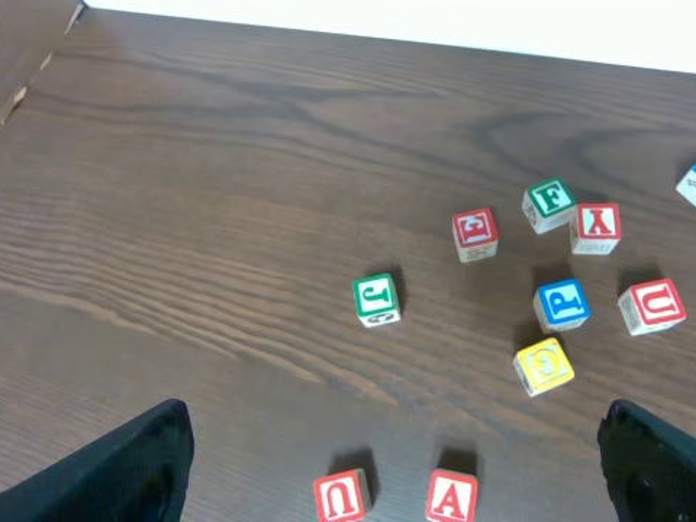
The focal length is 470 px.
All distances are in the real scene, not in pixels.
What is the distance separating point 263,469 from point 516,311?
0.23 m

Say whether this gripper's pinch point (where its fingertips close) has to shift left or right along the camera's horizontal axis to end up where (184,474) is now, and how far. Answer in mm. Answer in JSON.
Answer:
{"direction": "left", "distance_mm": 41}

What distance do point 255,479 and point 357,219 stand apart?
0.22m

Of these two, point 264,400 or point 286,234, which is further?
point 286,234

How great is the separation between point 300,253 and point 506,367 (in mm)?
198

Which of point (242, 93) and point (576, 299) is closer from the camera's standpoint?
point (576, 299)

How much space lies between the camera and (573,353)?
0.34 meters

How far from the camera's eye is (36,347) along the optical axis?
44.7cm

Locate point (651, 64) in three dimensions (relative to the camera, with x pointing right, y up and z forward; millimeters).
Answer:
(280, 182, 407)

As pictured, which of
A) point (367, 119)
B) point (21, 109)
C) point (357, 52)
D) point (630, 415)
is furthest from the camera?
point (21, 109)

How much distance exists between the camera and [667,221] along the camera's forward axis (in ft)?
1.17

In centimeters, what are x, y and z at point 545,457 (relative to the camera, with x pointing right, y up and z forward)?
(13.9, -13.8, 31.8)

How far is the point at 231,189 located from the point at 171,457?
39.2cm

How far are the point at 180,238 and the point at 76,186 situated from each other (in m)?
0.14

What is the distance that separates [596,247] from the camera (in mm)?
346

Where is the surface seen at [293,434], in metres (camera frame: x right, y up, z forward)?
(-0.041, -0.133, 0.365)

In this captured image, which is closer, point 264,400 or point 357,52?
point 264,400

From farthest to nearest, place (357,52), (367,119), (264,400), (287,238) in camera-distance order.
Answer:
1. (357,52)
2. (367,119)
3. (287,238)
4. (264,400)

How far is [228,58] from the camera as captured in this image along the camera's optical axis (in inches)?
20.89

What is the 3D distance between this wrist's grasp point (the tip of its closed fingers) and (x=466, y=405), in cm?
27.1

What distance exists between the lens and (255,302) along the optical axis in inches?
16.29

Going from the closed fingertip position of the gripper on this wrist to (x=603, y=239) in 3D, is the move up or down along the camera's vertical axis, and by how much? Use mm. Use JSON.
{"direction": "up", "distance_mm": 49}

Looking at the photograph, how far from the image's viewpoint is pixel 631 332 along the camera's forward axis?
0.33 meters

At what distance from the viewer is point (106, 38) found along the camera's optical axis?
58.6 centimetres

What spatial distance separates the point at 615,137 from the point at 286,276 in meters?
0.31

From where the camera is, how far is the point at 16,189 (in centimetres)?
52.6

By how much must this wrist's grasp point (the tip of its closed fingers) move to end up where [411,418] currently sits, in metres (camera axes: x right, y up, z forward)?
(0.040, -0.084, 0.255)
